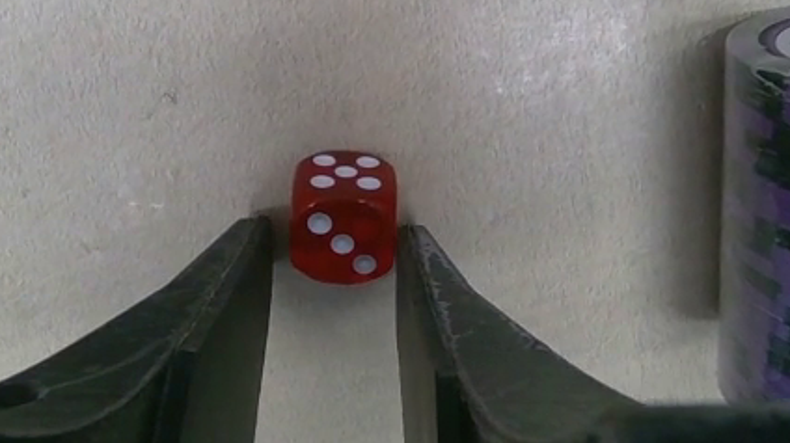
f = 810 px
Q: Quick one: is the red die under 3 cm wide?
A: Yep.
